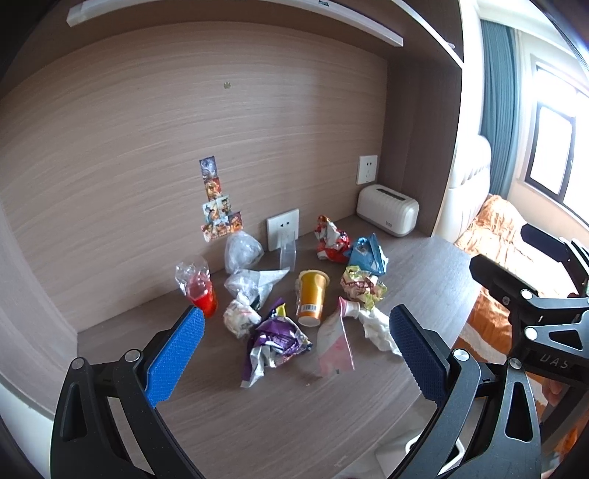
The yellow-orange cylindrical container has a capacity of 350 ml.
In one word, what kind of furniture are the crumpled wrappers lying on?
Desk

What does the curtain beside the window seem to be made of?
It seems to be made of fabric.

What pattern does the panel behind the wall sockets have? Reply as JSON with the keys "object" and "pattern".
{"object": "panel", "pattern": "wood grain"}

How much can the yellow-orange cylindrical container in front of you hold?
350 ml

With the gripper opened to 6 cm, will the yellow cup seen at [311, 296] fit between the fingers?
Yes

